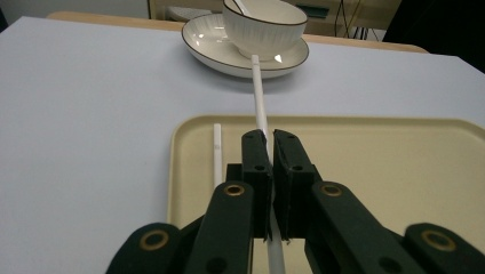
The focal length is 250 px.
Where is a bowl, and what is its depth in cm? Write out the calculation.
Pixel: (264, 33)
Endpoints: (225, 30), (303, 30)
Size in pixels = 303 − 225 = 78 px
True size ≈ 9.9 cm
Depth = focal length × true size ÷ size in pixels = 250 × 9.9 ÷ 78 = 31.7 cm
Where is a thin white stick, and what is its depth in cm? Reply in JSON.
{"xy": [217, 129], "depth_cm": 23.6}
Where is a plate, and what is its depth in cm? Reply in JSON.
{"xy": [211, 47], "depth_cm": 36.2}
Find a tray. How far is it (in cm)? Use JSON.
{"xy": [408, 162], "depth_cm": 25.5}
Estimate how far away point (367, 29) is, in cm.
150.1
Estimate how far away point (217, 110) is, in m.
0.272
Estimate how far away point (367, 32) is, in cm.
152.6
